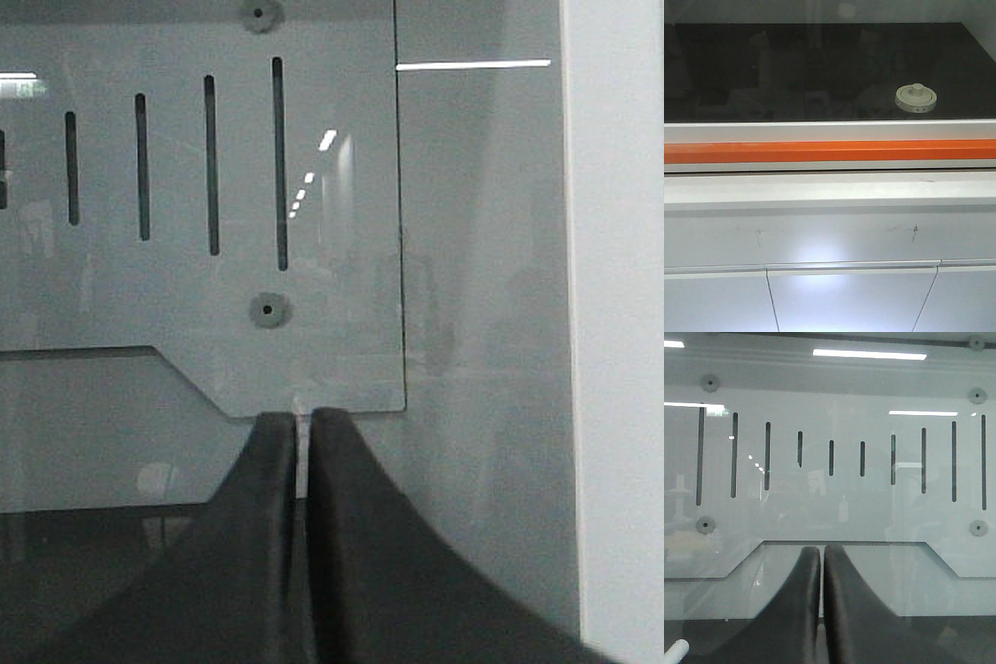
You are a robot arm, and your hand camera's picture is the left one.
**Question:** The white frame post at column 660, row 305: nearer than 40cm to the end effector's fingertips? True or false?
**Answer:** true

